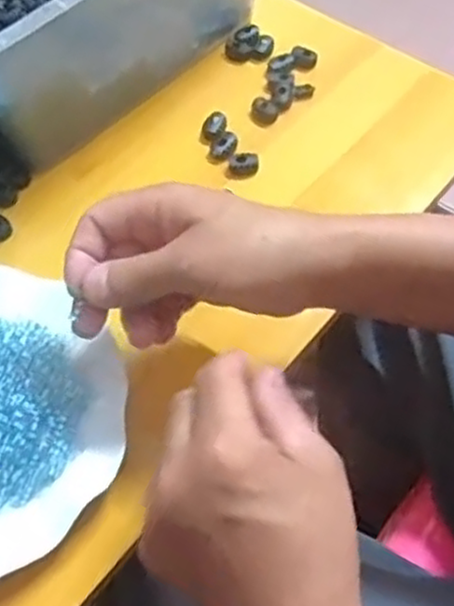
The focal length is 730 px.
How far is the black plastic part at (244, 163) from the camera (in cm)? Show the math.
Endpoints: (226, 166), (259, 166)
Real span ≈ 2.4 cm
Apparent span = 259 − 226 = 33 px
Distance from the camera = focal length × real span ÷ apparent span = 730 × 2.4 ÷ 33 = 53.1 cm
